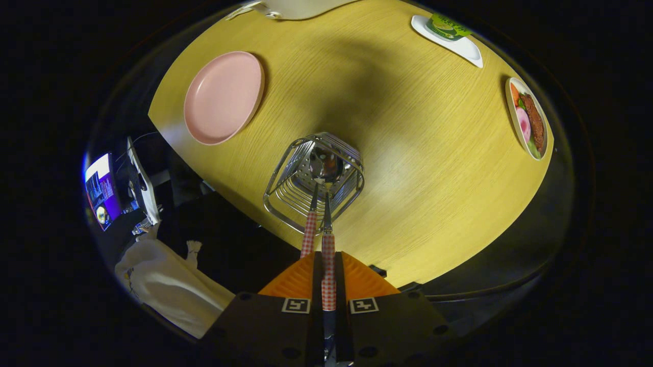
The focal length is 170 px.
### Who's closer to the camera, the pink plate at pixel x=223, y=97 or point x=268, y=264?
Should be the pink plate at pixel x=223, y=97.

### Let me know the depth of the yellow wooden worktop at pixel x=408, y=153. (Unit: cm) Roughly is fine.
Looks like 21 centimetres.

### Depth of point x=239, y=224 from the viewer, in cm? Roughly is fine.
34 centimetres or so.

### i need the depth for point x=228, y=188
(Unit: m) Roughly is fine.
About 0.31 metres from the camera.

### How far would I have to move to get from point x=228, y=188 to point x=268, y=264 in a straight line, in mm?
approx 204 millimetres

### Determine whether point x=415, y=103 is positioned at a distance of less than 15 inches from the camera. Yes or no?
yes

